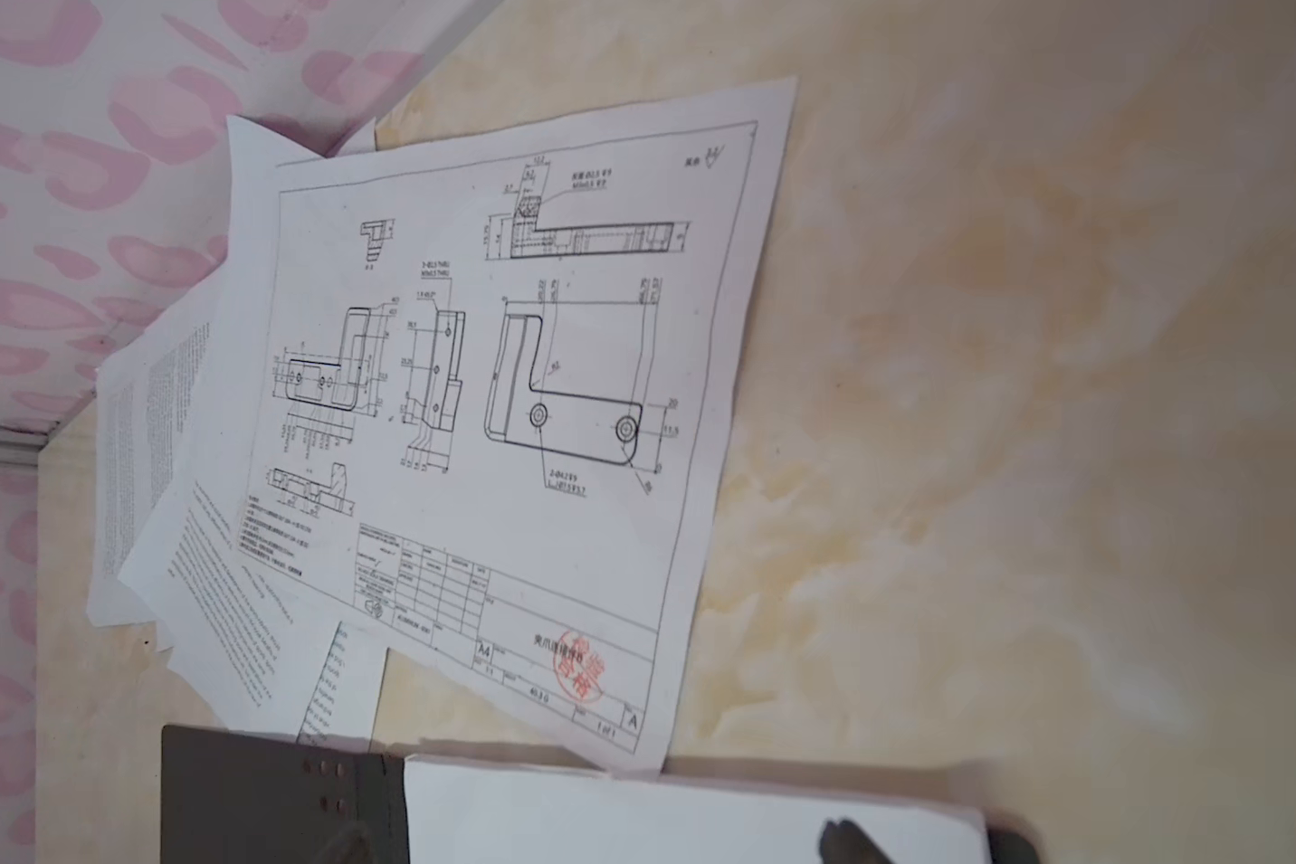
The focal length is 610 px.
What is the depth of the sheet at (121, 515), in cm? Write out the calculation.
Actual size ≈ 24.2 cm
Opposite edges: (99, 625), (162, 314)
Size in the image = √((162 − 99)² + (625 − 314)²) = 317 px
Depth = focal length × actual size / size in the image = 610 × 24.2 / 317 = 46.6 cm
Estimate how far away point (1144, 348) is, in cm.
13.1
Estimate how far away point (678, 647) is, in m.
0.19
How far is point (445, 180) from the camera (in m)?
0.27
